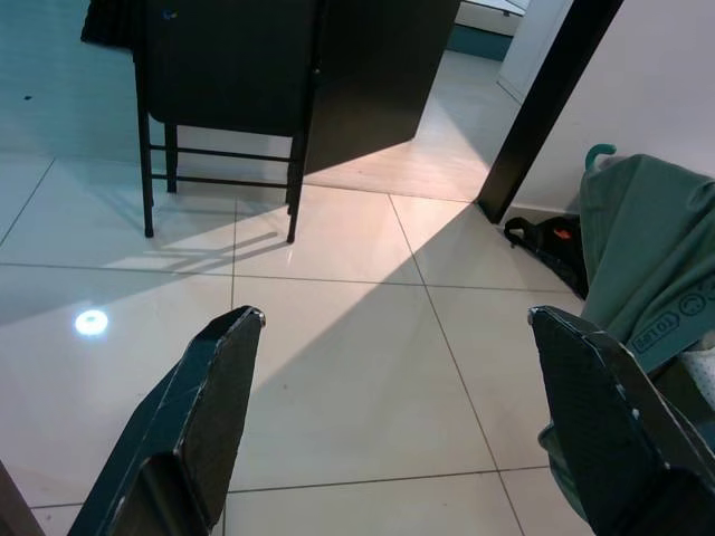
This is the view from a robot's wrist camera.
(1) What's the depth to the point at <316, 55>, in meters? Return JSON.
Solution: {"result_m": 1.020}
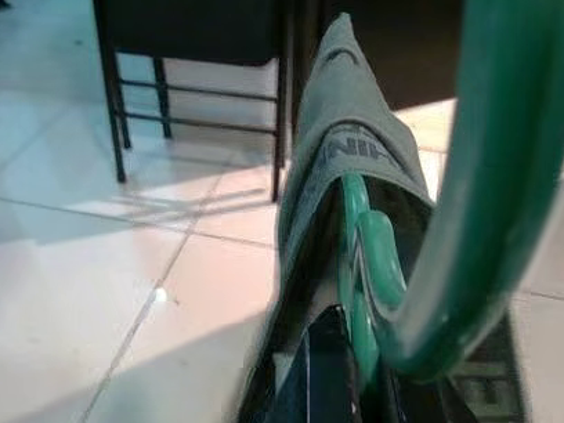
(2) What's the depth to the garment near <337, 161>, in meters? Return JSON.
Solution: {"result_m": 0.142}
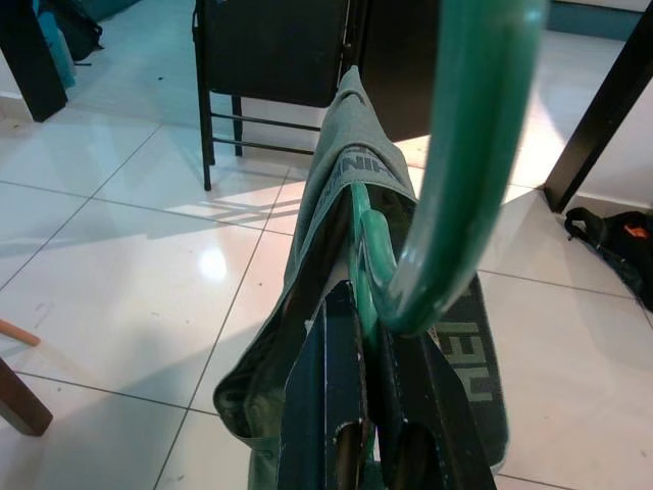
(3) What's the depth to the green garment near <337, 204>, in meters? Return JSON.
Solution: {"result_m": 0.131}
